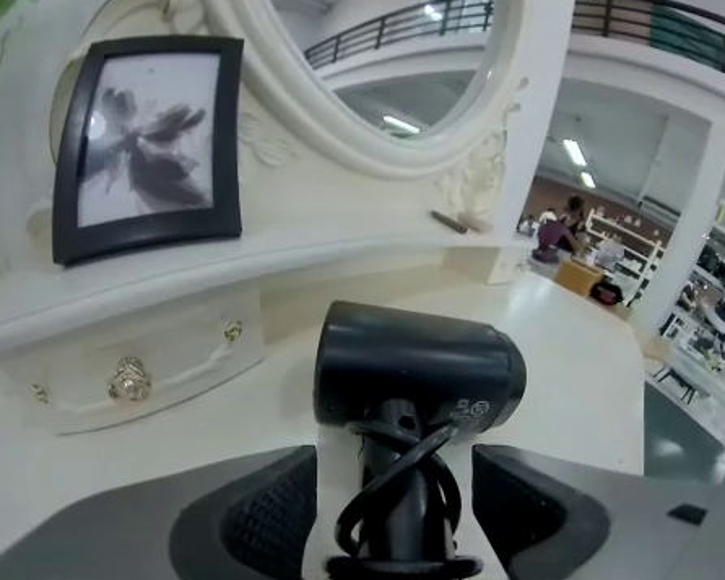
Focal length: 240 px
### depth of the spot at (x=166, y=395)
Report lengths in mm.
About 124 mm.

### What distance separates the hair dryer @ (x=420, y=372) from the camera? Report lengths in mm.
About 108 mm.

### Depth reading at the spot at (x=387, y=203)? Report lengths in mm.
About 337 mm.

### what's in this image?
A gripper is positioned around a black hair dryer with its cord wrapped around the handle, on a cream vanity with a mirror, a drawer and a framed flower print.

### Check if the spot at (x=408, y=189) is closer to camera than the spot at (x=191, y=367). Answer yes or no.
No.

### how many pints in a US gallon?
There are 8 US pints in a US gallon.

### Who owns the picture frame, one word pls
Unknown

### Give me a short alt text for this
Gripper reaching for hair dryer on vanity

